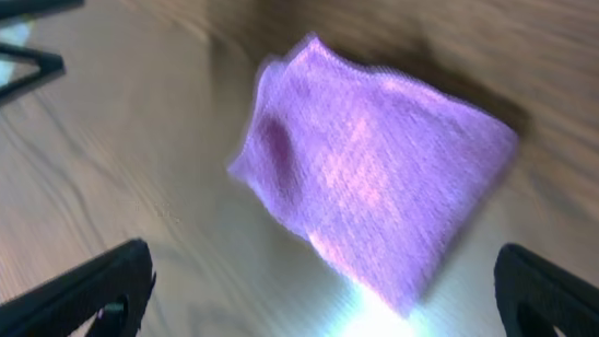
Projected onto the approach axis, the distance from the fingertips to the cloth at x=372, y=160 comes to 105 mm.
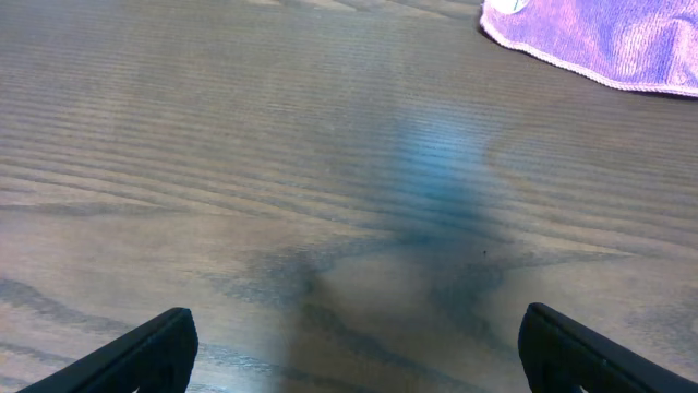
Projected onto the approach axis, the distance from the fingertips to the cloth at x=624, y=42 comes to 200 mm.
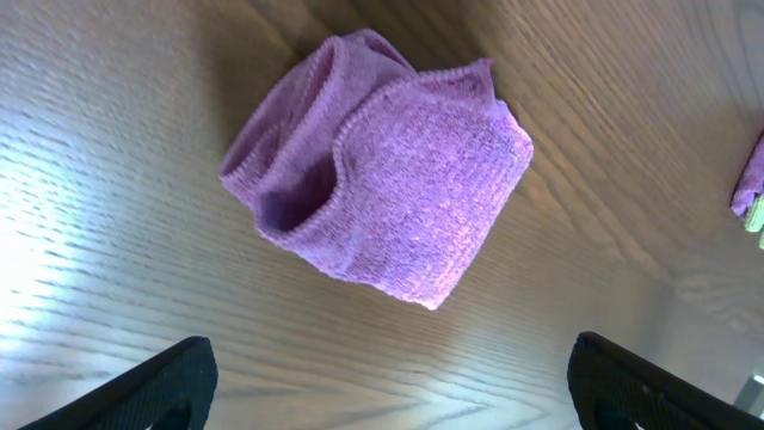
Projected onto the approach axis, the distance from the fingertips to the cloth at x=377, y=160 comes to 91 mm.
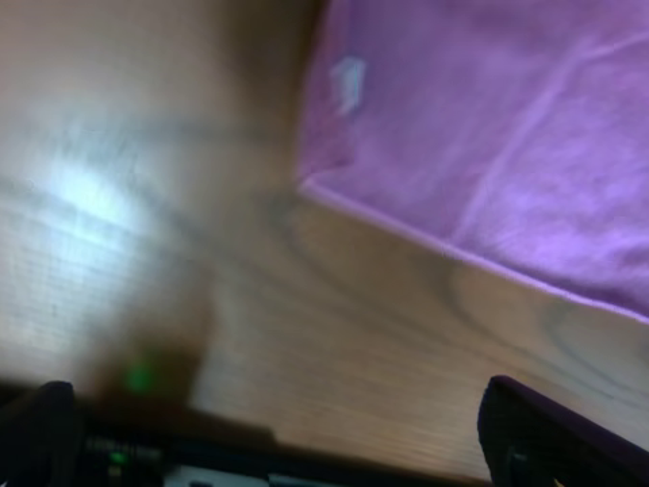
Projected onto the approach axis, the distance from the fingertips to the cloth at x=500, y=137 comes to 168 mm.
